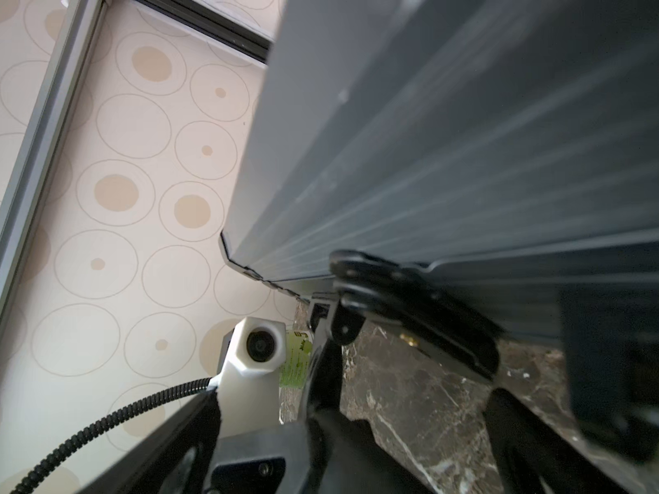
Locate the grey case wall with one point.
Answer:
(473,150)

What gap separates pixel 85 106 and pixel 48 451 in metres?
0.499

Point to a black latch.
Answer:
(412, 308)

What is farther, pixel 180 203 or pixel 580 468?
pixel 180 203

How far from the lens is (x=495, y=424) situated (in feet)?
0.276

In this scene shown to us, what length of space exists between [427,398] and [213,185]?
0.502 meters

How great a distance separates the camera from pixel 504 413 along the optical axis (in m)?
0.079

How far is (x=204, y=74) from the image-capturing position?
0.547 m

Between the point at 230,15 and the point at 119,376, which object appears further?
the point at 230,15

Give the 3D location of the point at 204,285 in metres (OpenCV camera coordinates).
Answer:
(-0.228, 0.067, 0.535)

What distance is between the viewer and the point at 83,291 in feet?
1.551

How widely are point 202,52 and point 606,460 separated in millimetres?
707

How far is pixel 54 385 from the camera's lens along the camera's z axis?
0.457 meters

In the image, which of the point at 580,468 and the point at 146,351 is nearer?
the point at 580,468

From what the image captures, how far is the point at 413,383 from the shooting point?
0.672ft

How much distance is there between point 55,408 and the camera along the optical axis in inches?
17.96

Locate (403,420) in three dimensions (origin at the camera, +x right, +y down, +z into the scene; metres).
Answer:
(0.057, 0.123, 0.207)

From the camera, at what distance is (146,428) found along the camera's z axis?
19.68 inches
